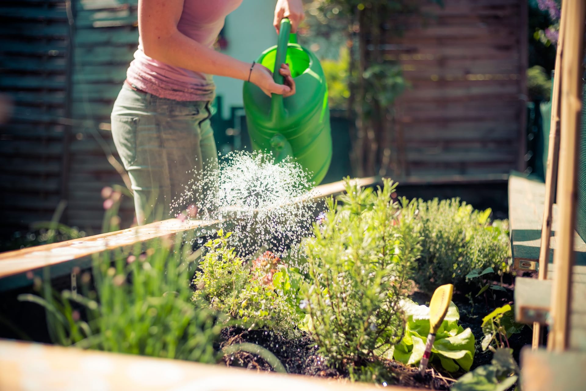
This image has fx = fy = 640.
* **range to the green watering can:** 1.7 meters.
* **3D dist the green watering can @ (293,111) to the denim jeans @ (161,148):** 0.4 meters.
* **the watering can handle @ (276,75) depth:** 1.6 meters.
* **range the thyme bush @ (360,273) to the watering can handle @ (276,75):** 0.7 meters.
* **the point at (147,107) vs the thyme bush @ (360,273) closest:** The thyme bush @ (360,273).
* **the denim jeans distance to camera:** 1.6 meters.
